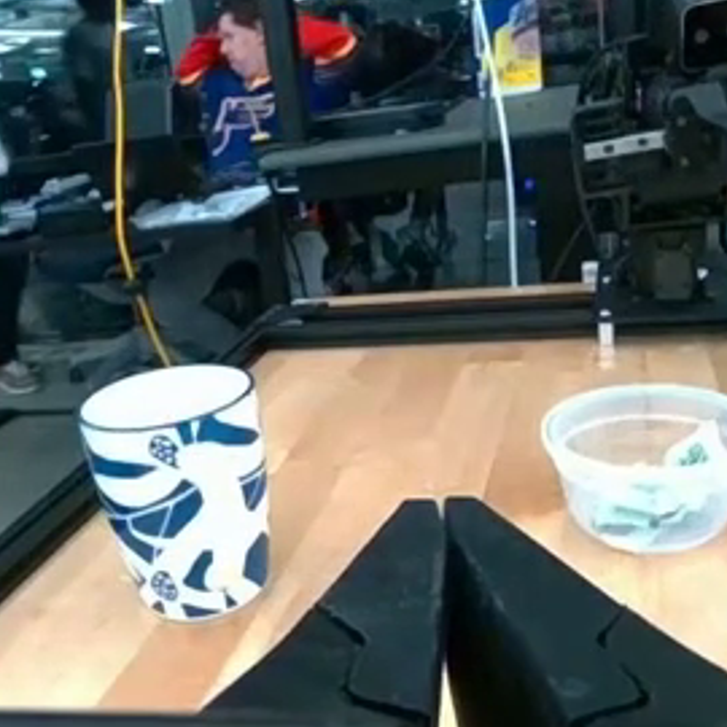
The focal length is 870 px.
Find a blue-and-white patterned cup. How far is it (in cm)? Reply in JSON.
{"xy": [173, 440], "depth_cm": 38.3}
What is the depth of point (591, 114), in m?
0.539
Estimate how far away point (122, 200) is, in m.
2.097
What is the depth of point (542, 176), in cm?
105.8
